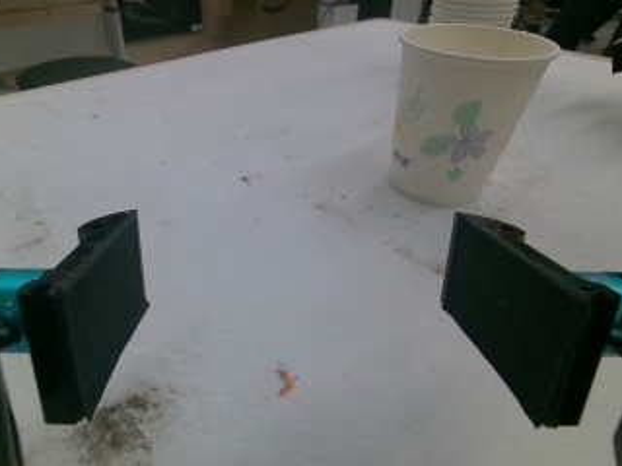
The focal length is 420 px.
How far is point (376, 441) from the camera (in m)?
0.128
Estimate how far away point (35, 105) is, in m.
0.353
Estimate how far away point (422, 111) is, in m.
0.209
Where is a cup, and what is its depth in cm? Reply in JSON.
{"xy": [473, 66], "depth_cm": 18.6}
